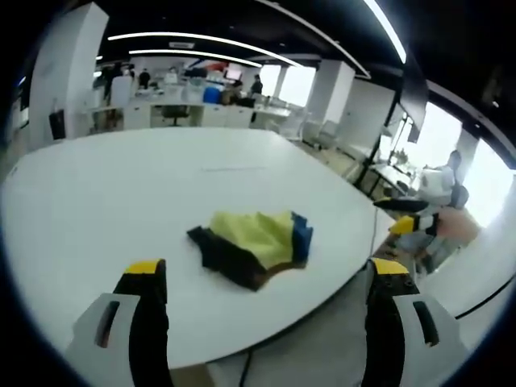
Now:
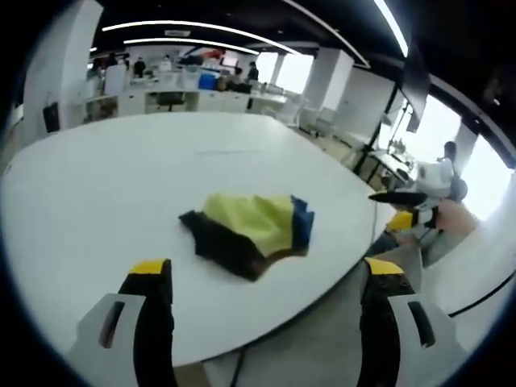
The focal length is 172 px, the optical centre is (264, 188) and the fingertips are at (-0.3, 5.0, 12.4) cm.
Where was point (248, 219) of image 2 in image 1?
[251, 235]
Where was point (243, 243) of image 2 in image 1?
[246, 256]
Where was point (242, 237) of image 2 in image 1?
[245, 251]
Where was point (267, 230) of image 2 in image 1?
[268, 245]
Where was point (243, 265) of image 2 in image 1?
[246, 277]
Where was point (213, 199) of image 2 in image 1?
[219, 217]
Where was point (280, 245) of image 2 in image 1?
[281, 259]
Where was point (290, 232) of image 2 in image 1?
[290, 247]
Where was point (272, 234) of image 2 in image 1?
[273, 248]
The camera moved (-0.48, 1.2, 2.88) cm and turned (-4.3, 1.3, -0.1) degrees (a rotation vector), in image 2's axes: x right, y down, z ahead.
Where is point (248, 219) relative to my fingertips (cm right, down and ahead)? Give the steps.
Same point in image 1: (251, 235)
Lens distortion: small
With the camera's turn undone = (251, 235) rotated by (4.3, -1.3, 0.1) degrees = (247, 221)
Shift in y = 221 − 219 = 2 px, too small to triangulate
Depth ≈ 31.9 cm
Right of the camera = (x − centre x) × depth / focal length = (248 − 264) × 31.9 / 172 = -3.0 cm
Down from the camera = (y − centre y) × depth / focal length = (219 − 188) × 31.9 / 172 = 5.7 cm
Offset = (right, down, depth) − fingertips = (-3.0, 5.7, 31.9) − (-0.3, 5.0, 12.4) = (-2.7, 0.7, 19.5) cm
Between the fingers? no
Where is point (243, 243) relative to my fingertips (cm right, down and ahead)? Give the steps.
Same point in image 1: (246, 256)
Lens distortion: small
With the camera's turn undone = (246, 256) rotated by (4.3, -1.3, 0.1) degrees = (242, 242)
Shift in x = 242 − 243 = -1 px, too small to triangulate
Depth ≈ 27.8 cm
Right of the camera ≈ -3.7 cm
Down from the camera ≈ 9.1 cm
Offset = (right, down, depth) − fingertips = (-3.7, 9.1, 27.8) − (-0.3, 5.0, 12.4) = (-3.4, 4.1, 15.4) cm
Between the fingers? no
